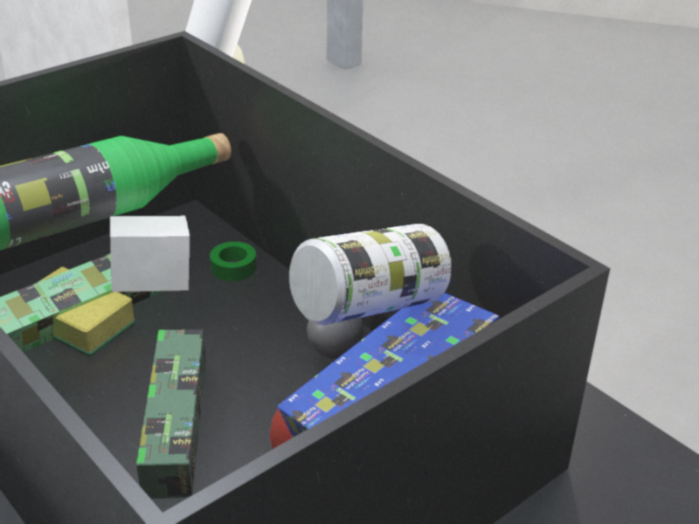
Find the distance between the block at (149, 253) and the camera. 0.968 m
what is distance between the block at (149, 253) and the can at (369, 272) 0.315 m
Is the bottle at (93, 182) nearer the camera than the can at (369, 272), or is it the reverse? the can
